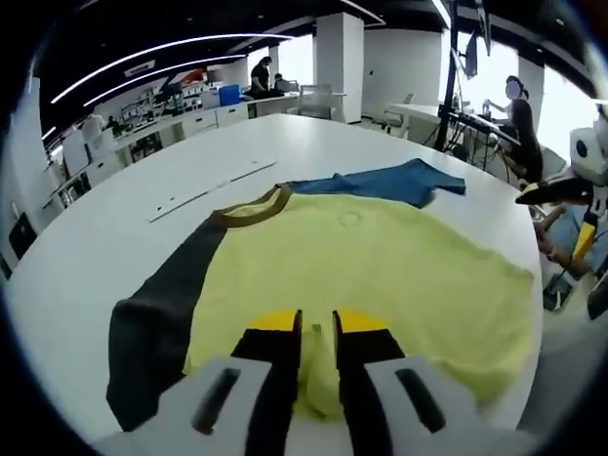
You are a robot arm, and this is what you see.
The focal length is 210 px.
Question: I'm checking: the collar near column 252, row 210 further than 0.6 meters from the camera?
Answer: No

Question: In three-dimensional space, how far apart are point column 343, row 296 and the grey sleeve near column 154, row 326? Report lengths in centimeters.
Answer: The estimated distance from the grey sleeve near column 154, row 326 to point column 343, row 296 is 18 centimeters.

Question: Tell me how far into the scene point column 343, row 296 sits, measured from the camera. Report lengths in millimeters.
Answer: From the lens, point column 343, row 296 is about 183 millimeters away.

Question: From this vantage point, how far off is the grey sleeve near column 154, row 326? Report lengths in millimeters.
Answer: Measured from the camera, the grey sleeve near column 154, row 326 is 138 millimeters away.

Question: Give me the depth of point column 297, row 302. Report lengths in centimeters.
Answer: The camera is separated from point column 297, row 302 by 18 centimeters.

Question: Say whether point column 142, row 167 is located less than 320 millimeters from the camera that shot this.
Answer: No

